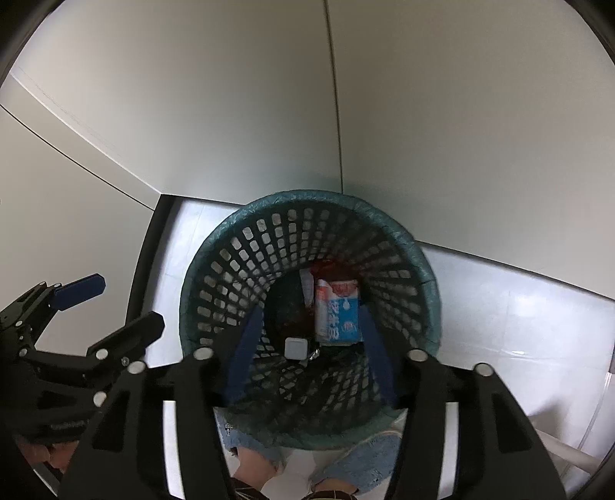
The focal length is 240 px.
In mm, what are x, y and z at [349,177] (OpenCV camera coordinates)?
(38, -76, 236)

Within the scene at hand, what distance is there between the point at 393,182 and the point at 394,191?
18 mm

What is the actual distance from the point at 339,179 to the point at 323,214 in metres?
0.044

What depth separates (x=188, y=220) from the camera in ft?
1.817

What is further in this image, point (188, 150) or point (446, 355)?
point (446, 355)

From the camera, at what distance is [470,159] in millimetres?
147

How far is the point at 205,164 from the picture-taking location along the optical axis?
11.09 inches

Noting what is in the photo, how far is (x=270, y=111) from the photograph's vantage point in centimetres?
16.5

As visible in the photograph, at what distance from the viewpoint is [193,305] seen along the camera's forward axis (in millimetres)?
242

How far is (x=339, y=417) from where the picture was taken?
0.711 ft

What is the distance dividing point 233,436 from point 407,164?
1.774ft

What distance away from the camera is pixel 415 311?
8.95 inches

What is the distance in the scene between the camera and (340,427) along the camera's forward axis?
195mm

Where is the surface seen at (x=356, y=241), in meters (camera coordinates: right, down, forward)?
(0.056, -0.012, 0.298)

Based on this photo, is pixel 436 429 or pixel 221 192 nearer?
pixel 436 429

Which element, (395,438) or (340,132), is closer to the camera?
(340,132)

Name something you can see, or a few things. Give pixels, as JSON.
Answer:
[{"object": "teal mesh waste basket", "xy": [238, 261]}]

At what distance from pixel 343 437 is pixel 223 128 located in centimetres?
32.7
